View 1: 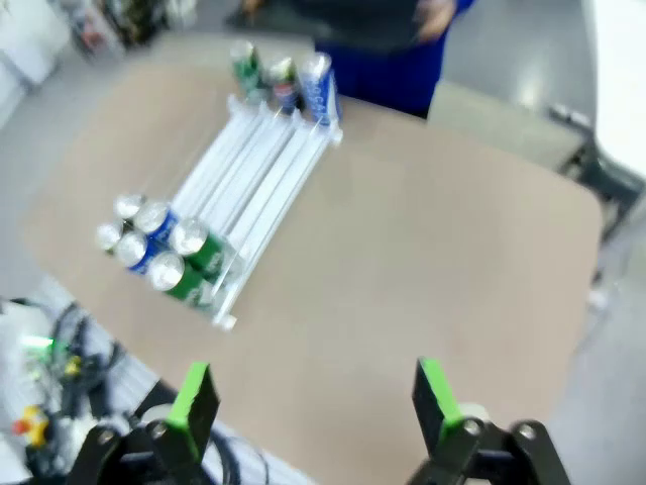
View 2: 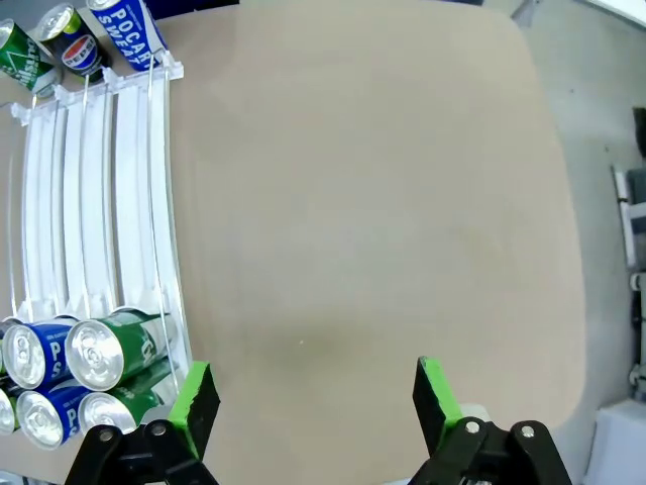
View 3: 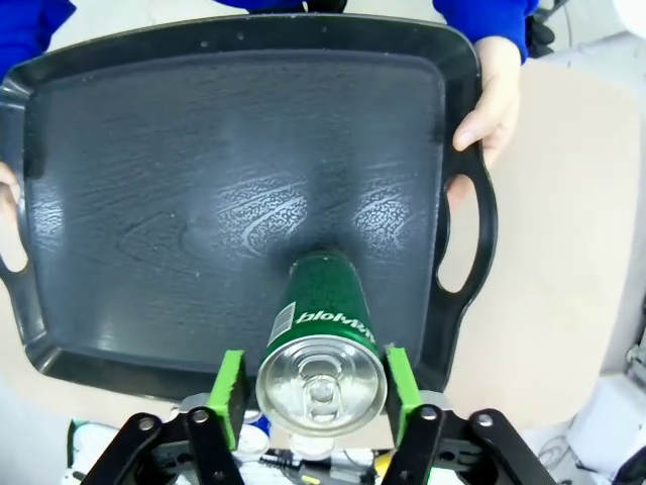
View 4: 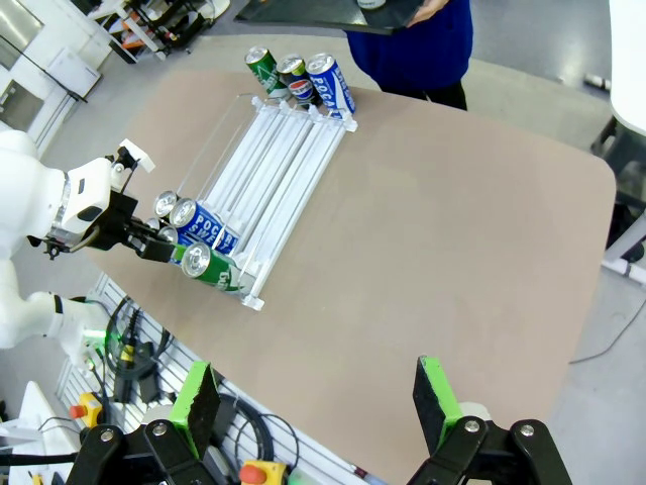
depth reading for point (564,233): 18.5 inches.
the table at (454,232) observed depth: 20.9 inches.
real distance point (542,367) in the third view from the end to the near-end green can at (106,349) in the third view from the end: 18.2 inches.
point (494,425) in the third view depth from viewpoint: 3.6 inches.
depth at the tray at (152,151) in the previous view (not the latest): 11.6 inches.
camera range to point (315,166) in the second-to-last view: 11.8 inches.
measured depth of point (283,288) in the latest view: 23.7 inches.
